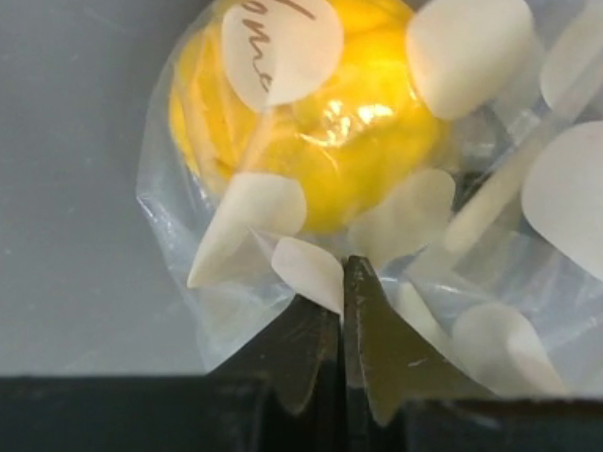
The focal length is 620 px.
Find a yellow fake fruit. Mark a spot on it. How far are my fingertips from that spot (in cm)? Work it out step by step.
Where the fingertips would meet: at (343, 273), depth: about 14.9 cm
Yellow fake fruit: at (350, 138), depth: about 13.4 cm
Forward = object depth - fingertip depth = 13.4 - 14.9 = -1.5 cm
Right of the fingertips: about 0.2 cm
Down from the fingertips: about -3.1 cm
Distance = sqrt(forward^2 + right^2 + down^2) = sqrt((-1.5)^2 + 0.2^2 + (-3.1)^2) = 3.4 cm
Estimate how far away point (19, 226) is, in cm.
16.6
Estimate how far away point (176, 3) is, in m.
0.159
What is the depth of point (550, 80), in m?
0.159
